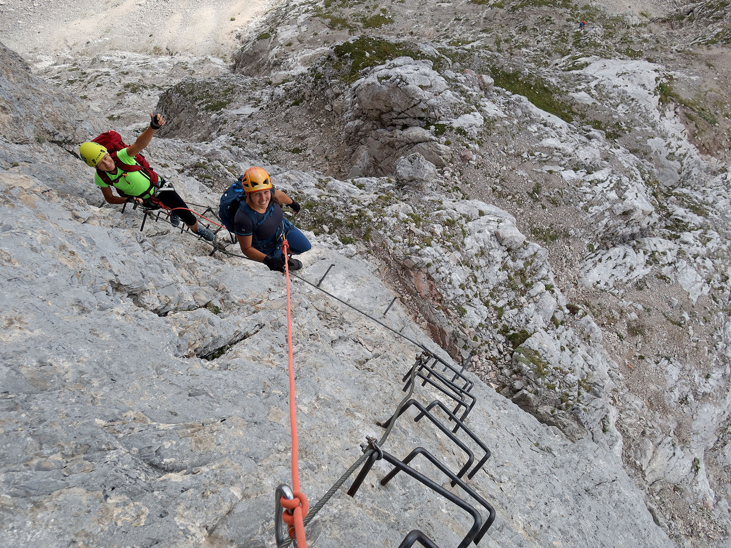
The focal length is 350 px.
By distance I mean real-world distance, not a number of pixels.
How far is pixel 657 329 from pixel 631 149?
12.0 m

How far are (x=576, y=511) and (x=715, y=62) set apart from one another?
3673 cm

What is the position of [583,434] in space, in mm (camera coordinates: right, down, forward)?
(6262, 4633, 10480)

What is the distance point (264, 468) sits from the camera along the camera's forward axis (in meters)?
3.48

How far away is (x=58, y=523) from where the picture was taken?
222cm

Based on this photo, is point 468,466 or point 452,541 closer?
point 452,541

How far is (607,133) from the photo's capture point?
22.1 m

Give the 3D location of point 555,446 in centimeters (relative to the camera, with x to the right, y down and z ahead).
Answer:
(452, 414, 865)

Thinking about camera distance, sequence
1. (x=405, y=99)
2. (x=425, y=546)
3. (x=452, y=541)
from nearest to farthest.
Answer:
(x=425, y=546) < (x=452, y=541) < (x=405, y=99)

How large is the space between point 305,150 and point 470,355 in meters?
14.1

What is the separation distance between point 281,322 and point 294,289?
1954mm

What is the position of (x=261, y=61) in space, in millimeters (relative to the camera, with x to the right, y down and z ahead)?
(-9738, -19707, 32006)

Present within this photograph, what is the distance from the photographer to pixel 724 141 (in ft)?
77.3

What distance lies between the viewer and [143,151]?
12.1 metres

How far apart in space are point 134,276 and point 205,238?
3.11 meters

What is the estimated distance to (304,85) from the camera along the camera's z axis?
20.8 m

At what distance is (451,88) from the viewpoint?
18329 mm

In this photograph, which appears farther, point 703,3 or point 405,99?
point 703,3

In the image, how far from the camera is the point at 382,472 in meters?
4.27

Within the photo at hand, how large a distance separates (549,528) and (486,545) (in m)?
2.26

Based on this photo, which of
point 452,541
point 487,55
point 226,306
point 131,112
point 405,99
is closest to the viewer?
point 452,541

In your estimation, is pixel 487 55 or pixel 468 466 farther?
pixel 487 55

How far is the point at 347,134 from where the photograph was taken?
60.4ft
